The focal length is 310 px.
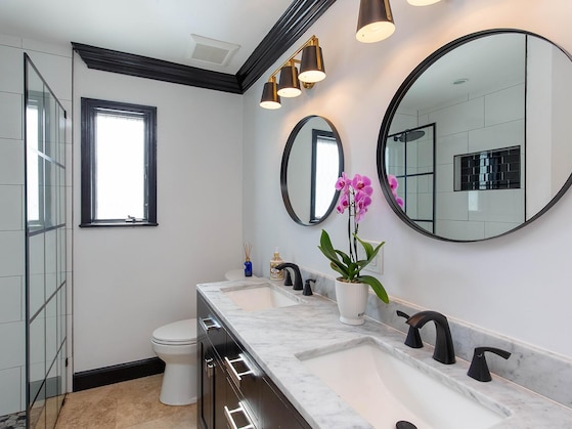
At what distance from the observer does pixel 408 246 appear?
1.17 meters

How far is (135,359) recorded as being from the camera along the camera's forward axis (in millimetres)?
2321

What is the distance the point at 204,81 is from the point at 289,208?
1.42 meters

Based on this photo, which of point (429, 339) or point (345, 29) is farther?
point (345, 29)

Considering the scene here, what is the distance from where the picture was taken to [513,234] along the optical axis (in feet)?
2.87

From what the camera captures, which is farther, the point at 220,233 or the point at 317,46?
the point at 220,233

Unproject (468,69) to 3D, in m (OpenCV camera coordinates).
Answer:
(0.57, -0.45, 0.99)

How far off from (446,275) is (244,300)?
1.10 m

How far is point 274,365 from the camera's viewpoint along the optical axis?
885mm

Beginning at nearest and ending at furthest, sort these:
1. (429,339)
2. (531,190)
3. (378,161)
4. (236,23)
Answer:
(531,190)
(429,339)
(378,161)
(236,23)

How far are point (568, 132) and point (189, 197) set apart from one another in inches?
90.3

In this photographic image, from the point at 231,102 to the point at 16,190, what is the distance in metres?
1.75

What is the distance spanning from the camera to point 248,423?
1.03 metres

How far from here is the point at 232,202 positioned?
2.70 meters

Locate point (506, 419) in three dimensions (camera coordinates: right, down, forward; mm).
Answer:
(485, 453, 705)

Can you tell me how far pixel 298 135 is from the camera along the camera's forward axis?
6.12ft

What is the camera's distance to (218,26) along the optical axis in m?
1.91

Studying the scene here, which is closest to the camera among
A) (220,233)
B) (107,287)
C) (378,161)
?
(378,161)

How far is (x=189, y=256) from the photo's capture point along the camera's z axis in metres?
2.52

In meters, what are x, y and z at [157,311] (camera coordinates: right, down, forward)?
(-1.04, 0.78, 2.40)

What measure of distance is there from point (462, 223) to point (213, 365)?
3.96 feet

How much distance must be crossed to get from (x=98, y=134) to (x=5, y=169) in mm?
859

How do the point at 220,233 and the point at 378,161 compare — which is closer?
the point at 378,161
